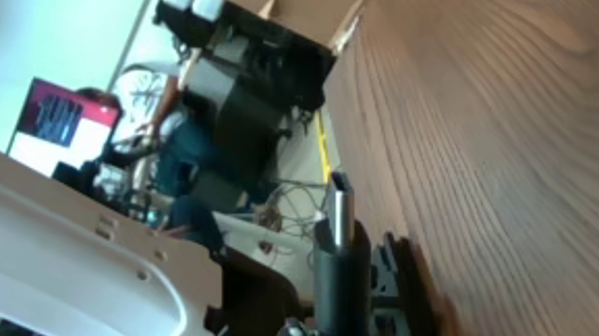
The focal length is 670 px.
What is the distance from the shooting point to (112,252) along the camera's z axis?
31.7 cm

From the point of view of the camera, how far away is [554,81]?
0.42 meters

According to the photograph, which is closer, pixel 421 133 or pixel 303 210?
pixel 421 133

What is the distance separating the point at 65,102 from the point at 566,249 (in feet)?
8.67

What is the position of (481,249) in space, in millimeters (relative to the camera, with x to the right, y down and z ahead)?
(119, 53, 433)

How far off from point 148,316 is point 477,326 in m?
0.20

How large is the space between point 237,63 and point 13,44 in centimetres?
118.7

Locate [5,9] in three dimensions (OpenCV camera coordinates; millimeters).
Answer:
(-1538, -841, 3619)

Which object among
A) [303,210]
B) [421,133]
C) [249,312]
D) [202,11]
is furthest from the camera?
[303,210]

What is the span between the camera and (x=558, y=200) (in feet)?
1.24

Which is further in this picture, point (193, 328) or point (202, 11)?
point (202, 11)

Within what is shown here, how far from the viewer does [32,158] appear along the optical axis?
2734mm

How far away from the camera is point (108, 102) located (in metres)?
2.95

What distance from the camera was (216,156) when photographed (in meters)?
3.68

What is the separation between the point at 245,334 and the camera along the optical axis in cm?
33.1

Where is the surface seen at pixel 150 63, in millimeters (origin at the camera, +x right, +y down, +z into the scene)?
(-821, -590, 3803)

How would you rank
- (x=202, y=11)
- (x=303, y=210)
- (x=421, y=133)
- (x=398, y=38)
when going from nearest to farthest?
1. (x=421, y=133)
2. (x=398, y=38)
3. (x=202, y=11)
4. (x=303, y=210)

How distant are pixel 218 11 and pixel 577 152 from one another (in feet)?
3.64

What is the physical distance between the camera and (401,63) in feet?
2.21

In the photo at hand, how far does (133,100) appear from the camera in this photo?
3809mm

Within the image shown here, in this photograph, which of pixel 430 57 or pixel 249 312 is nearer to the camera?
pixel 249 312

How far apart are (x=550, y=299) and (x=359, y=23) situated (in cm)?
55.6

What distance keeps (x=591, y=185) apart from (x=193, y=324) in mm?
220
